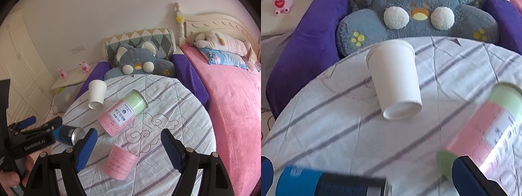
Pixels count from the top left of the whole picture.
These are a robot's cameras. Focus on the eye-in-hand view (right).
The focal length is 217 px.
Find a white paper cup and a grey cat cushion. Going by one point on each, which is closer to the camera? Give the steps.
White paper cup: pixel (396, 82), depth ≈ 26.4 cm
Grey cat cushion: pixel (415, 15), depth ≈ 75.1 cm
Comparison: 26.4 < 75.1
Closer: white paper cup
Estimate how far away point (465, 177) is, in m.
0.091
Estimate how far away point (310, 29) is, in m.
0.709
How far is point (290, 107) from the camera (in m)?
0.334
